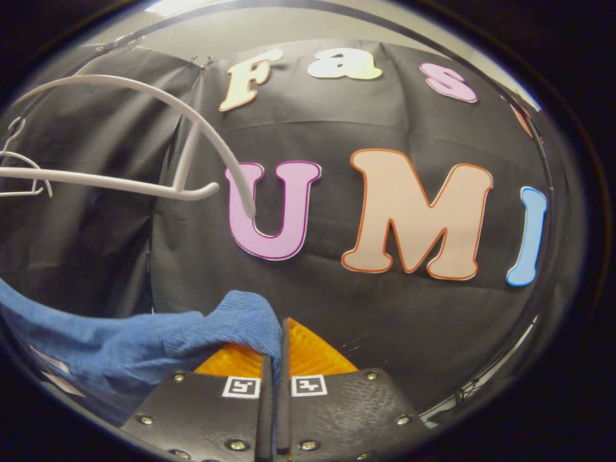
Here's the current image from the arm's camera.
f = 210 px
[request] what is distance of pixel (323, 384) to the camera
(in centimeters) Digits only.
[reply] 5.8
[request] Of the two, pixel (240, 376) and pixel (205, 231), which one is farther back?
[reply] pixel (205, 231)
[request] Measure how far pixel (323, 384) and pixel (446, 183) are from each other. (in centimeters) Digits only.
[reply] 46.9
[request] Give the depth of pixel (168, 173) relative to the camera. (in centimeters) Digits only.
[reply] 61.7
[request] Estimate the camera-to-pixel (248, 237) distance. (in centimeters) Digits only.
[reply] 52.8
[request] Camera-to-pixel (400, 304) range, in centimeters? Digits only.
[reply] 41.1
